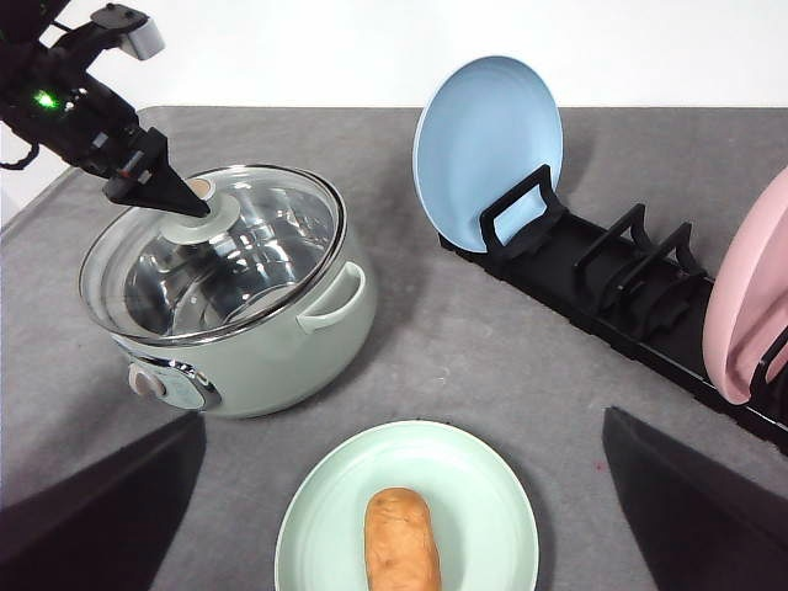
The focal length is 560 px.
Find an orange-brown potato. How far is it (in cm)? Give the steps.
Location: (400, 553)
Endpoints: (365, 539), (432, 539)
Apparent size = 432 - 365 = 67 px
Real size ≈ 4.9 cm
Depth = focal length * real size / apparent size = 560 * 4.9 / 67 = 41.0 cm
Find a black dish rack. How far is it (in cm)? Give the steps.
Location: (635, 296)
Endpoints: (612, 346), (687, 223)
Apparent size = sqrt((687 - 612)^2 + (346 - 223)^2) = 144 px
Real size ≈ 13.0 cm
Depth = focal length * real size / apparent size = 560 * 13.0 / 144 = 50.6 cm
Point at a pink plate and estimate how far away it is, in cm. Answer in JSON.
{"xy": [747, 264], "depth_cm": 34.8}
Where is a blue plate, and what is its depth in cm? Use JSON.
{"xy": [488, 129], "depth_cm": 60.0}
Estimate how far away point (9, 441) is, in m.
0.592
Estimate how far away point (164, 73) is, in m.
1.017
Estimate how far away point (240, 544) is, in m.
0.470
